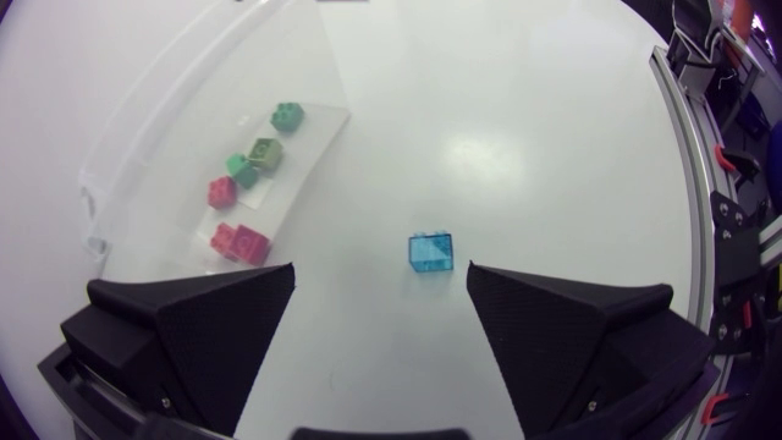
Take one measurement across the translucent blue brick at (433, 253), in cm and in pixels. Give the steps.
Physical size ≈ 3.1 cm
Edges: (408, 253), (452, 253)
Size in the image = 452 - 408 = 44 px
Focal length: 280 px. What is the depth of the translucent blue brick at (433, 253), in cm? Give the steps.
Distance = focal length · physical size / size in the image = 280 · 3.1 / 44 = 19.7 cm
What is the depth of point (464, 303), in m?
0.197
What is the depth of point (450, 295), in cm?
20.3
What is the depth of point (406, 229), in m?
0.238
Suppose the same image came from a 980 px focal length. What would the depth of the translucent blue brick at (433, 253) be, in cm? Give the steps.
Distance = focal length · physical size / size in the image = 980 · 3.1 / 44 = 69.0 cm
